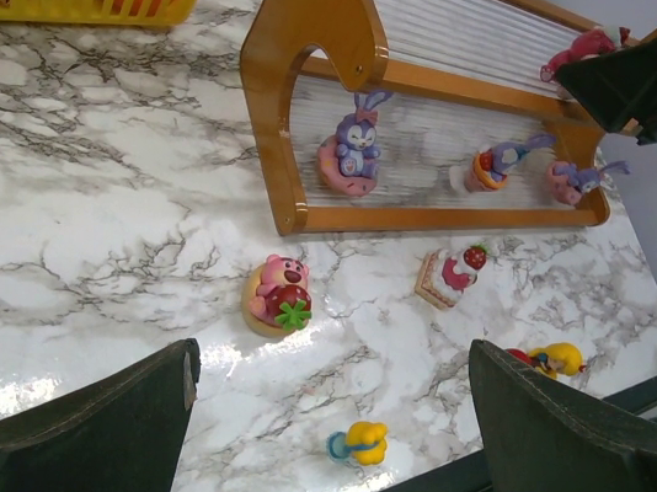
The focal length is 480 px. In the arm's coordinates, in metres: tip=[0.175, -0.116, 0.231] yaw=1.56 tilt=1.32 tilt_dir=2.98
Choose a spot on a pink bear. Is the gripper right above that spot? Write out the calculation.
Pink bear: pixel (278, 295)
Spot straight below the gripper: (177, 430)
Offset right in the picture ≈ 0.048 m
Offset up in the picture ≈ 0.094 m
Picture right, in the arm's axes = (cos(yaw), sin(yaw)) = (cos(1.56), sin(1.56)) = (0.011, 1.000)
Picture up, in the arm's axes = (-sin(yaw), cos(yaw)) = (-1.000, 0.011)
Move = offset right × picture right + offset up × picture up = 0.048 × (0.011, 1.000) + 0.094 × (-1.000, 0.011) = (-0.093, 0.049) m
Goal = tip + move = (0.175, -0.116) + (-0.093, 0.049) = (0.082, -0.067) m
Distance to move = √((-0.093)² + 0.049²) = 0.105 m
Lined up (within 0.02 m)? 0.105 ≥ 0.02, so no
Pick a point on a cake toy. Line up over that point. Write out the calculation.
Cake toy: pixel (450, 272)
Spot straight below the gripper: (177, 430)
Offset right in the picture ≈ 0.217 m
Offset up in the picture ≈ 0.153 m
Picture right, in the arm's axes = (cos(yaw), sin(yaw)) = (cos(1.56), sin(1.56)) = (0.011, 1.000)
Picture up, in the arm's axes = (-sin(yaw), cos(yaw)) = (-1.000, 0.011)
Move = offset right × picture right + offset up × picture up = 0.217 × (0.011, 1.000) + 0.153 × (-1.000, 0.011) = (-0.151, 0.219) m
Goal = tip + move = (0.175, -0.116) + (-0.151, 0.219) = (0.024, 0.103) m
Distance to move = √((-0.151)² + 0.219²) = 0.266 m
Already lined up (within 0.02 m)? 0.266 ≥ 0.02, so no
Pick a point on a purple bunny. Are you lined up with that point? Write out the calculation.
Purple bunny: pixel (352, 148)
Spot straight below the gripper: (177, 430)
Offset right in the picture ≈ 0.103 m
Offset up in the picture ≈ 0.241 m
Picture right, in the arm's axes = (cos(yaw), sin(yaw)) = (cos(1.56), sin(1.56)) = (0.011, 1.000)
Picture up, in the arm's axes = (-sin(yaw), cos(yaw)) = (-1.000, 0.011)
Move = offset right × picture right + offset up × picture up = 0.103 × (0.011, 1.000) + 0.241 × (-1.000, 0.011) = (-0.240, 0.106) m
Goal = tip + move = (0.175, -0.116) + (-0.240, 0.106) = (-0.065, -0.010) m
Distance to move = √((-0.240)² + 0.106²) = 0.262 m
Lined up (within 0.02 m)? 0.262 ≥ 0.02, so no
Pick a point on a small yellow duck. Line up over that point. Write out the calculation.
Small yellow duck: pixel (361, 443)
Spot straight below the gripper: (177, 430)
Offset right in the picture ≈ 0.118 m
Offset up in the picture ≈ -0.005 m
Picture right, in the arm's axes = (cos(yaw), sin(yaw)) = (cos(1.56), sin(1.56)) = (0.011, 1.000)
Picture up, in the arm's axes = (-sin(yaw), cos(yaw)) = (-1.000, 0.011)
Move = offset right × picture right + offset up × picture up = 0.118 × (0.011, 1.000) + (-0.005) × (-1.000, 0.011) = (0.006, 0.118) m
Goal = tip + move = (0.175, -0.116) + (0.006, 0.118) = (0.181, 0.002) m
Distance to move = √(0.006² + 0.118²) = 0.118 m
Already lined up (within 0.02 m)? 0.118 ≥ 0.02, so no
